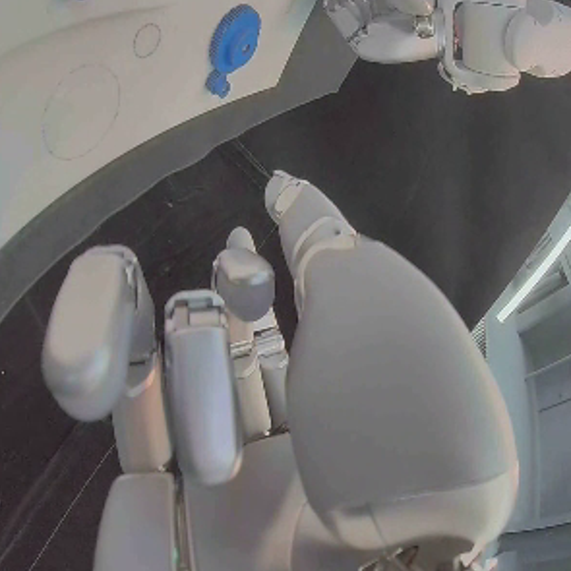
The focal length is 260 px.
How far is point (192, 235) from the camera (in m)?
0.744
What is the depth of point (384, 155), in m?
0.935
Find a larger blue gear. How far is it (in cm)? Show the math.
Location: (235, 39)
Edges: (220, 70), (252, 7)
Size in the image = √((252 - 220)² + (70 - 7)²) = 71 px
Physical size ≈ 5.8 cm
Distance = focal length × physical size / size in the image = 260 × 5.8 / 71 = 21.2 cm
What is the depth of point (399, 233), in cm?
104.3
